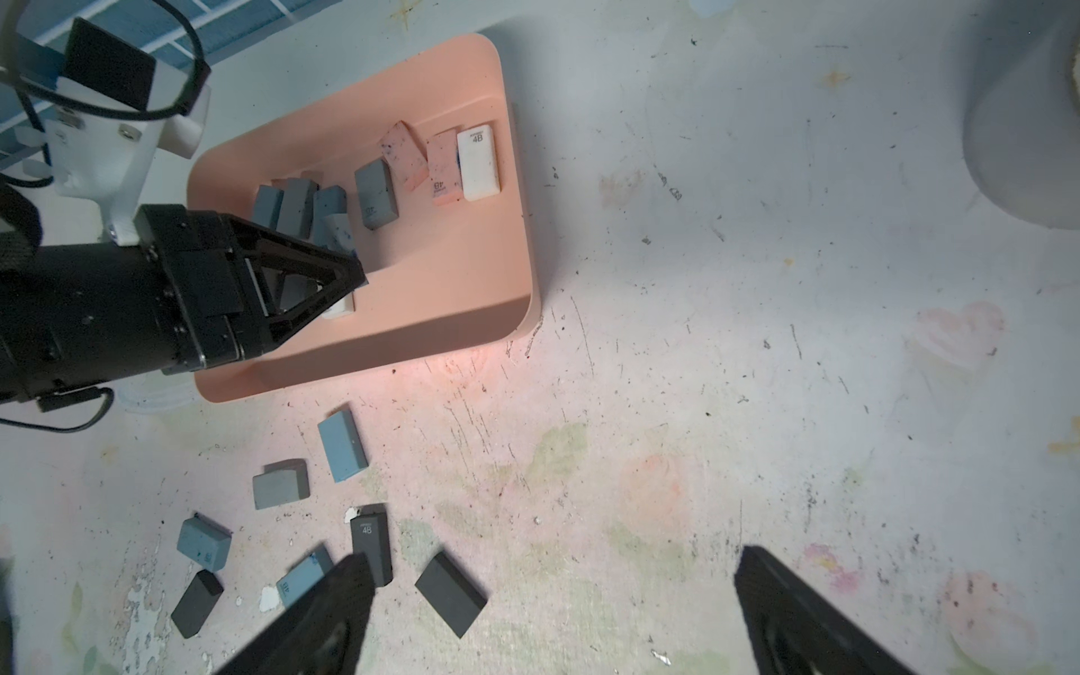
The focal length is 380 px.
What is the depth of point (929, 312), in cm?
20.0
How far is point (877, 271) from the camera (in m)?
0.208
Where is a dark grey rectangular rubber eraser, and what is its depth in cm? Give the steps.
Pixel: (451, 594)
Edges: (426, 567), (474, 620)
Size in pixels = sqrt((474 - 426)**2 + (620 - 567)**2) = 72 px
Real size ~ 4.4 cm
Depth = focal length * real size / size in pixels = 380 * 4.4 / 72 = 23.2 cm
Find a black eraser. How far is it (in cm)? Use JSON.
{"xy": [369, 523], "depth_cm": 27.1}
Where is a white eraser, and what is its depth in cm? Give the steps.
Pixel: (478, 139)
Edges: (473, 128), (482, 198)
Size in pixels = sqrt((482 - 473)**2 + (198 - 128)**2) = 71 px
Real size ~ 4.7 cm
Depth = focal length * real size / size in pixels = 380 * 4.7 / 71 = 25.2 cm
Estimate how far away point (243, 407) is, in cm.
32.5
